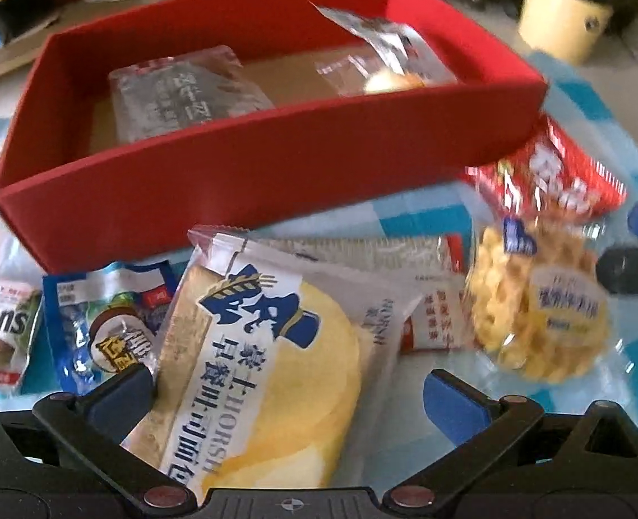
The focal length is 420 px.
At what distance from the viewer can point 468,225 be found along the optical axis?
0.225m

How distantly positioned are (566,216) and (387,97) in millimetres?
128

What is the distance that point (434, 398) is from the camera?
126 mm

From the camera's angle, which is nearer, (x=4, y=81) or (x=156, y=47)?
(x=156, y=47)

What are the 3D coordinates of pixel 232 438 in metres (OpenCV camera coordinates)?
(-0.029, 0.061, 0.133)

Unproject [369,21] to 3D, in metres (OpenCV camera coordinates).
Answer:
(0.036, -0.161, 0.250)

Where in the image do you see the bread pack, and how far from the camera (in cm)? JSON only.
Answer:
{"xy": [259, 363], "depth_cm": 14.3}

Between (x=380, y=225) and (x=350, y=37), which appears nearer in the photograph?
(x=380, y=225)

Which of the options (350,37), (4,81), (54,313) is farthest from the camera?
(4,81)

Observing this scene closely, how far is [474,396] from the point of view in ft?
0.351

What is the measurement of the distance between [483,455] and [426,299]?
123 mm

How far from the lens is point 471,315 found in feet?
0.614

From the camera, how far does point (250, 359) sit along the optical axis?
14.3cm

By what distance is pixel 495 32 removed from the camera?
34.14 inches

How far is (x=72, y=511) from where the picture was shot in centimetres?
4.7

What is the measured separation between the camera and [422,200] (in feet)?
0.763

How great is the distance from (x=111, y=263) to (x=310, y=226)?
10.4cm

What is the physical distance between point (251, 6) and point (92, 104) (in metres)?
0.145
